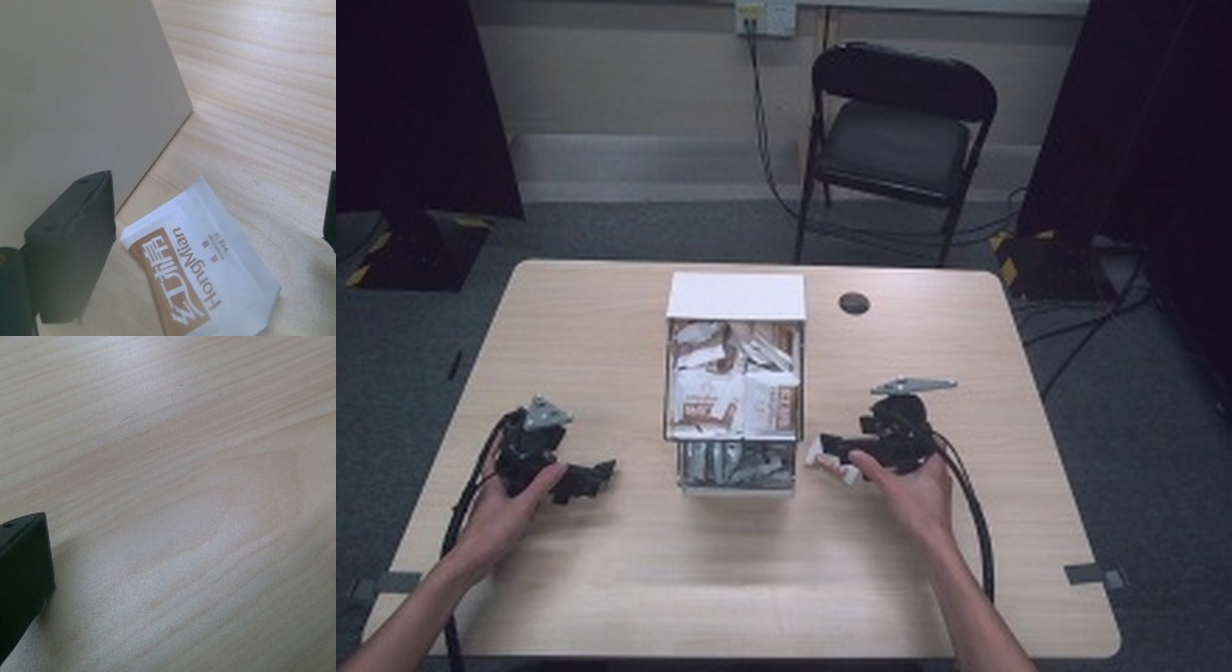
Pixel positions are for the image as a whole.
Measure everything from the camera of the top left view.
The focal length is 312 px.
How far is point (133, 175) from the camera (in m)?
0.16
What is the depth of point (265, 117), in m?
0.17
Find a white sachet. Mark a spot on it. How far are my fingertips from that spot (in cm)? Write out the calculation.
Where the fingertips would meet: at (217, 189), depth ≈ 11.2 cm
White sachet: at (200, 276), depth ≈ 13.3 cm
Forward = object depth − fingertip depth = 13.3 − 11.2 = 2.1 cm
Right of the fingertips ≈ -0.5 cm
Down from the fingertips ≈ 3.8 cm
Straight-line distance = √(forward² + right² + down²) = √(2.1² + (-0.5)² + 3.8²) = 4.4 cm
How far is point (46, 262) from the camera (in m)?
0.07
